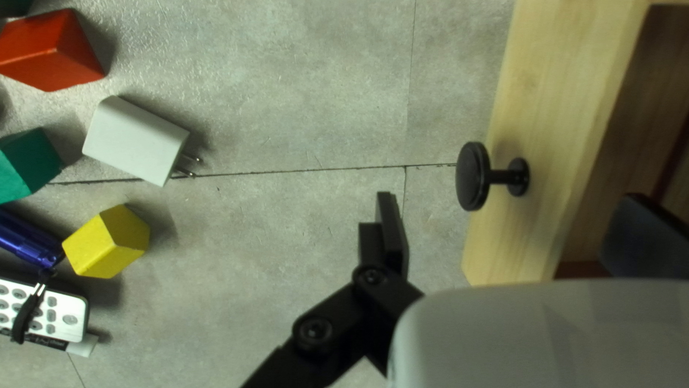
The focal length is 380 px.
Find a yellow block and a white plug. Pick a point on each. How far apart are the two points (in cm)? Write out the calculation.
Yellow block: at (107, 240), depth ≈ 26.2 cm
White plug: at (136, 141), depth ≈ 24.5 cm
Gap across the image ≈ 7.2 cm
Depth gap = 26.2 - 24.5 = 1.7 cm
Straight-line distance = √(gap across the image² + depth gap²) = √(7.2² + 1.7²) = 7.4 cm
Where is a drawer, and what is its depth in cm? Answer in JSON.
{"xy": [549, 93], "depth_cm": 14.7}
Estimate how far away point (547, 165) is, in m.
0.150
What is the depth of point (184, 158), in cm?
27.7
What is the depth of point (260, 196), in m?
0.298
